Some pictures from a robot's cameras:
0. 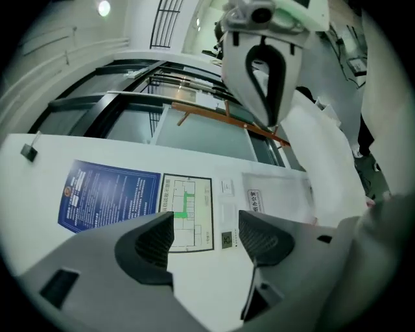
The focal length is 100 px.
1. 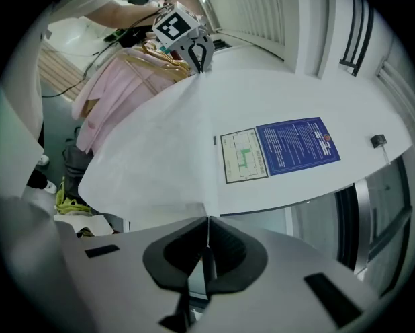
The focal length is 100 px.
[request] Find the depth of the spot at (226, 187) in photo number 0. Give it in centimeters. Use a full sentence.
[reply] The depth of the spot at (226, 187) in photo number 0 is 45.2 centimetres.
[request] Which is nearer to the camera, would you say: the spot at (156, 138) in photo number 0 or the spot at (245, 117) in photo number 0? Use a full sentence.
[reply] Between the spot at (156, 138) in photo number 0 and the spot at (245, 117) in photo number 0, the lens is nearest to the spot at (156, 138) in photo number 0.
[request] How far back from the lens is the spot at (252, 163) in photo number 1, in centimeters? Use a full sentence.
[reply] Relative to the camera, the spot at (252, 163) in photo number 1 sits at a depth of 49.2 centimetres.
